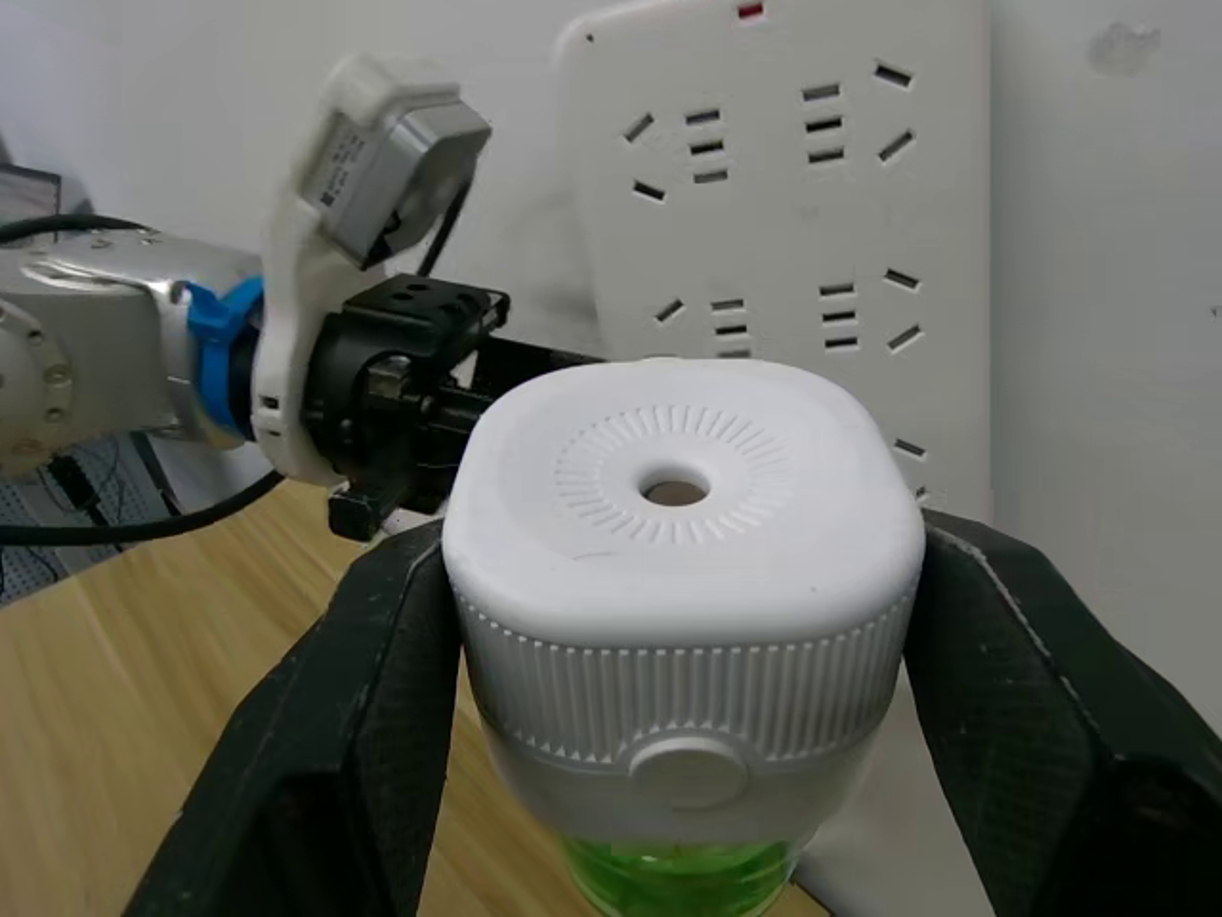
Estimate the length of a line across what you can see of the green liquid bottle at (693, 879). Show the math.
True span ≈ 2.9 cm
Edge pixels: (574, 877), (784, 881)
Span in the image = √((784 - 574)² + (881 - 877)²) = 210 px
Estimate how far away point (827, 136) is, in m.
0.162
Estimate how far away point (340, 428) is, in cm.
19.8
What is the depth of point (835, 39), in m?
0.154
